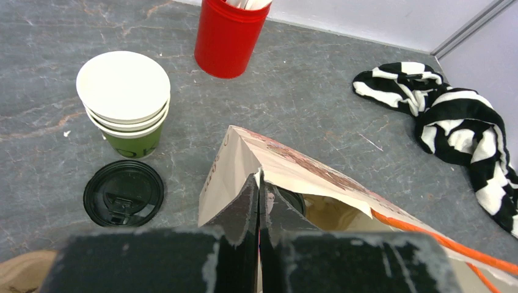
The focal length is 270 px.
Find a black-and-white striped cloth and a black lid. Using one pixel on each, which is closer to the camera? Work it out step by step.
Black-and-white striped cloth: pixel (459, 132), depth ≈ 59.8 cm
Black lid: pixel (123, 195), depth ≈ 34.7 cm
Comparison: 34.7 < 59.8
Closer to the camera: black lid
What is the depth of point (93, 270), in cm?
3.0
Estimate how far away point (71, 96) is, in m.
0.396
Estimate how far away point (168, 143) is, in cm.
41.6
